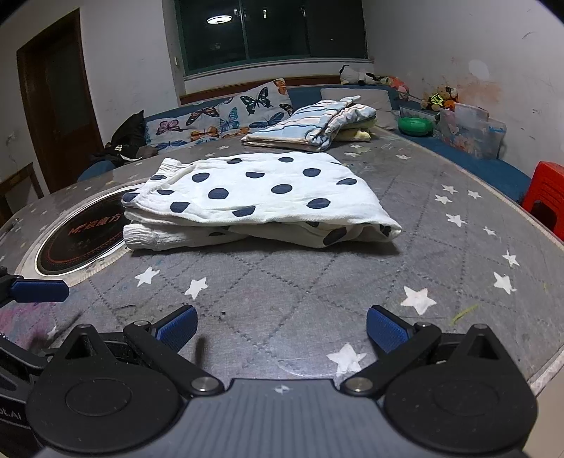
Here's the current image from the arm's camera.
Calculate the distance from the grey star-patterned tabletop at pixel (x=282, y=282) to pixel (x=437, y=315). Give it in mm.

114 millimeters

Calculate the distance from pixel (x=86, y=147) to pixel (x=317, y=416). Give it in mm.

2802 millimeters

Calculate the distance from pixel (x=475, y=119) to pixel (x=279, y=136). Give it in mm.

1476 millimeters

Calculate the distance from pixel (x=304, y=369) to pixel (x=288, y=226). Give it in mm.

115 millimeters

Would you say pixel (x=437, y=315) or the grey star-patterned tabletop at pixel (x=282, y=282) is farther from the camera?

The grey star-patterned tabletop at pixel (x=282, y=282)

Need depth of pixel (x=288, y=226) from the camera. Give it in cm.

21.2 centimeters

